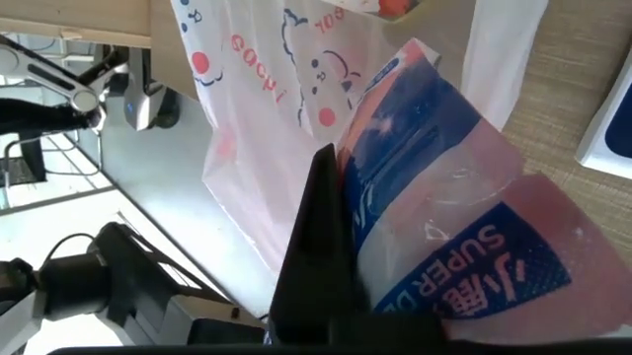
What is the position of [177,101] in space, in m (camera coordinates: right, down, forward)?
(-0.728, -0.400, 1.712)

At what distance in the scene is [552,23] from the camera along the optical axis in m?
0.202

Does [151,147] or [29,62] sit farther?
[151,147]

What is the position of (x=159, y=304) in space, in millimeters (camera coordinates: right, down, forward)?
(-202, 168, 420)

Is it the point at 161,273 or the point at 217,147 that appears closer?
the point at 217,147

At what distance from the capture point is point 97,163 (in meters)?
2.551

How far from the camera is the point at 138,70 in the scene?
1447 mm

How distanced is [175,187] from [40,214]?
3.130 feet

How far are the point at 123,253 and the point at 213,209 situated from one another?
128.3 centimetres

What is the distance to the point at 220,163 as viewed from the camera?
0.667 ft

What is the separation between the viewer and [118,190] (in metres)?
2.371

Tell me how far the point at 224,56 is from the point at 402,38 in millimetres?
138

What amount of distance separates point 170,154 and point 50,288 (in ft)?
5.157

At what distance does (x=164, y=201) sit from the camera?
2014 millimetres

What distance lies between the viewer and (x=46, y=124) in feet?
6.430

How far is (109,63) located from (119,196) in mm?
1131

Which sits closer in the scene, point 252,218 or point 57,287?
point 252,218

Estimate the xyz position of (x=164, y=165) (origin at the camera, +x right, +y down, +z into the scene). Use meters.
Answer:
(-0.902, -0.066, 1.940)

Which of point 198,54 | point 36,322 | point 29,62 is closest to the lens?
point 198,54

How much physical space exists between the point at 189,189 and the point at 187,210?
13.7 centimetres

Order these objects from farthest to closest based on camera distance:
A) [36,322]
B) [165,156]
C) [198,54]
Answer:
[165,156]
[36,322]
[198,54]

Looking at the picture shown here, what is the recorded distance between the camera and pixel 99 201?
2.251 metres

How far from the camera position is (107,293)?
1.507 ft
